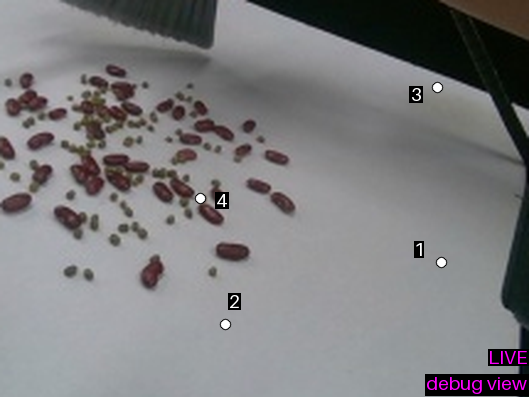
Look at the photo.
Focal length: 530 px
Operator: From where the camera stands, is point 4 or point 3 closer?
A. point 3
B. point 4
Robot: B. point 4
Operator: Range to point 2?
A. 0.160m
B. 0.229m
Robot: B. 0.229m
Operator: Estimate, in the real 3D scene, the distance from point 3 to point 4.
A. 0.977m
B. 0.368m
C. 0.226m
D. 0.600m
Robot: B. 0.368m
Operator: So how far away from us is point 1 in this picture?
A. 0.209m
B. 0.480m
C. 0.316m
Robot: C. 0.316m
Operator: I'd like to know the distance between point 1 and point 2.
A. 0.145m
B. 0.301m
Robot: A. 0.145m
